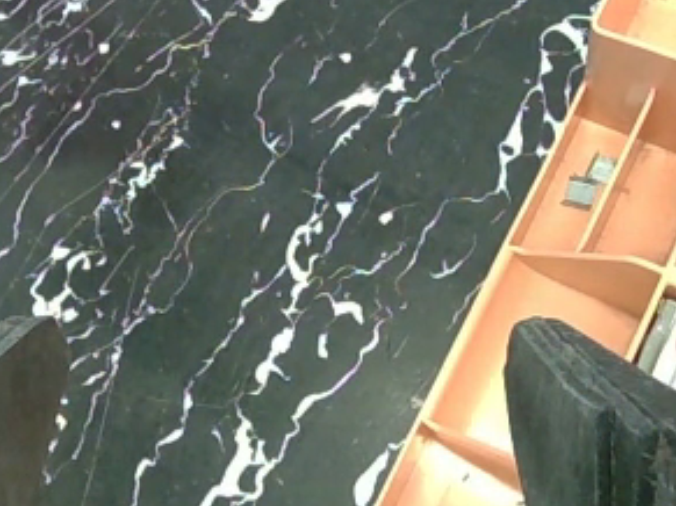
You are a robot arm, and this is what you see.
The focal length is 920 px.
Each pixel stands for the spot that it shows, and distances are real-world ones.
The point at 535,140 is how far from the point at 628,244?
2.7 in
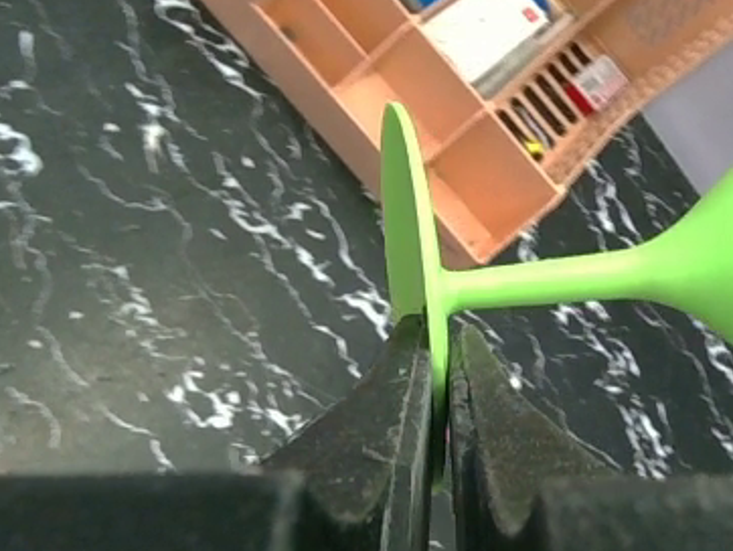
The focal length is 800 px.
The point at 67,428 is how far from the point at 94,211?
5.1 in
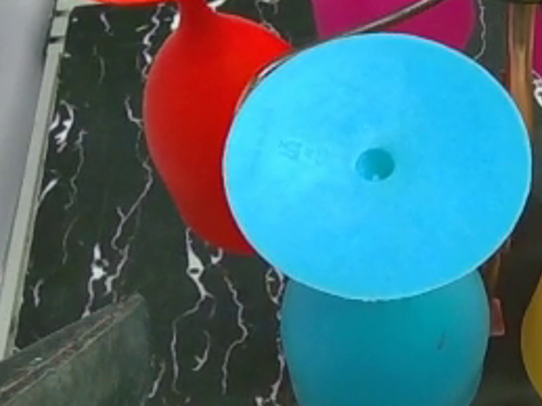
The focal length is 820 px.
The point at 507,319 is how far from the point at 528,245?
2.2 in
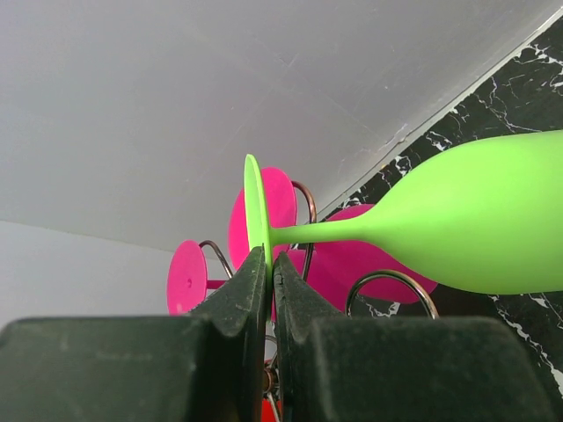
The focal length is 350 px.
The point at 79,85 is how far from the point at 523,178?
17.3 in
